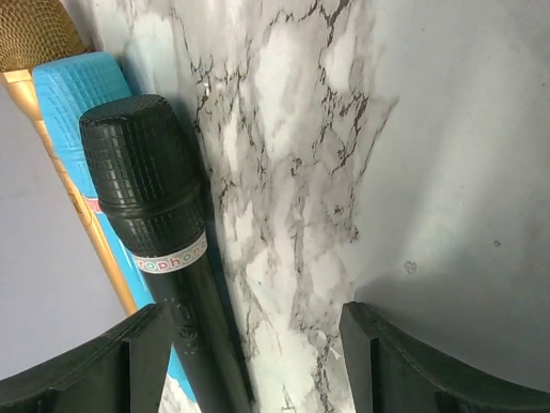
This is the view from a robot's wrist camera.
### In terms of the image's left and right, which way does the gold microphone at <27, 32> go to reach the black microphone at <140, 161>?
Right.

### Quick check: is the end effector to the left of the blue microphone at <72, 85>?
Nope.

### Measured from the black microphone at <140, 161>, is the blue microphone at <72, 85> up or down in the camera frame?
Up.

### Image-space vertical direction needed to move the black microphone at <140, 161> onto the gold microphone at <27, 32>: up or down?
Up.

